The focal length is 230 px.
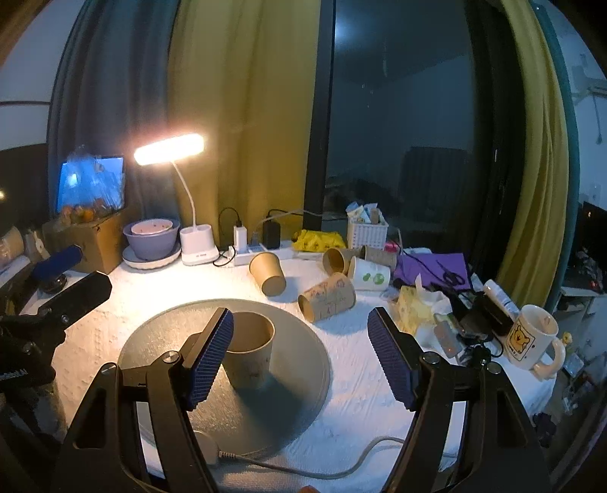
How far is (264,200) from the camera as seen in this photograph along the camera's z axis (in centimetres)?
61.0

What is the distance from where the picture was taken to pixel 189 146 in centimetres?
41.1

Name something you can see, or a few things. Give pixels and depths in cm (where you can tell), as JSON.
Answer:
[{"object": "white basket", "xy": [366, 231], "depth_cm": 58.0}, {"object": "white cable", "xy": [305, 473]}, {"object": "lit desk lamp", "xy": [195, 242], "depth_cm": 58.9}, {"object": "plate", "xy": [300, 352], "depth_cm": 32.5}, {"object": "bear mug", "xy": [531, 337]}]

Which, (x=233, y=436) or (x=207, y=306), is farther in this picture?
(x=207, y=306)

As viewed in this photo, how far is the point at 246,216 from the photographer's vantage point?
2.072 ft

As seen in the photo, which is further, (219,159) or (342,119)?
(342,119)

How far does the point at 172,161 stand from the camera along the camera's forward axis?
0.434 meters

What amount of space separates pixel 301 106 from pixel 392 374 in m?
0.577

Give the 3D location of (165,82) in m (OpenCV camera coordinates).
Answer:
(-0.346, -0.424, 0.408)

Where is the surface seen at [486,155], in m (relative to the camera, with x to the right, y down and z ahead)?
(0.857, -0.427, 0.758)

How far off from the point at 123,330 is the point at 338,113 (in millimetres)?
784

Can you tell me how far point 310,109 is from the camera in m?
0.505

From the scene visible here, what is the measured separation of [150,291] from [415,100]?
1.073 meters

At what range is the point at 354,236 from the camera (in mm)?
588

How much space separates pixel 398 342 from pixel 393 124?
856mm

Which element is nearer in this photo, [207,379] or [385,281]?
[207,379]

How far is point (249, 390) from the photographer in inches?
9.87

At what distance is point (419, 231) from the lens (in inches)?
37.10
